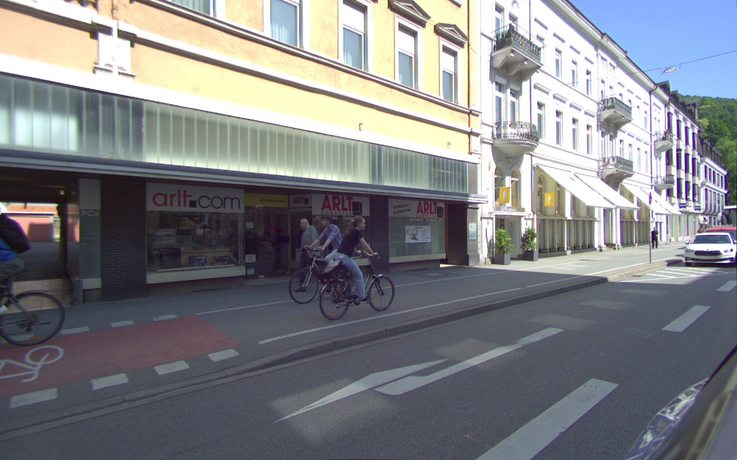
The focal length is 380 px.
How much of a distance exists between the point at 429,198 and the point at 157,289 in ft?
31.0

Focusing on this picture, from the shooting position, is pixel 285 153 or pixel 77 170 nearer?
pixel 77 170

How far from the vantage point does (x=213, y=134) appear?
33.1ft

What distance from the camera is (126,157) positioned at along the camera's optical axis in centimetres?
801

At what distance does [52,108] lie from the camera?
7.58m

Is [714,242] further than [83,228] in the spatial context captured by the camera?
Yes

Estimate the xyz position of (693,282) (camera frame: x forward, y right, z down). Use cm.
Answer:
(1123, 971, 161)

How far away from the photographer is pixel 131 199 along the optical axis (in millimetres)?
8160

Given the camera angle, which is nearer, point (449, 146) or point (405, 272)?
point (405, 272)

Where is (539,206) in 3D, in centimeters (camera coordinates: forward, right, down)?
(2067, 953, -103)

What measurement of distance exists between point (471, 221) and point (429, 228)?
2.75 m

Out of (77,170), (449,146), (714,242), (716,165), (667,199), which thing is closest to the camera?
(77,170)

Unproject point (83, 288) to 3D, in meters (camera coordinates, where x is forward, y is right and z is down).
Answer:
(7.62, -5.60, 1.20)

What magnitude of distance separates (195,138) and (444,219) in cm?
1139

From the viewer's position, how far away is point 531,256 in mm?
19717

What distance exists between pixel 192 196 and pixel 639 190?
33293mm

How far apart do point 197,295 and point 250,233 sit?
295 inches

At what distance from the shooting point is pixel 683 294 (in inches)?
356

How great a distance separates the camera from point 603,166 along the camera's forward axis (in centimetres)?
2672

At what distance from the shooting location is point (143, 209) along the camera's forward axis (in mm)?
8346

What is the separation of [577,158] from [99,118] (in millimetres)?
25181

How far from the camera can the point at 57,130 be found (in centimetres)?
758

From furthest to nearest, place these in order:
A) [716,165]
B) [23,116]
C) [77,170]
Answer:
[716,165] → [23,116] → [77,170]
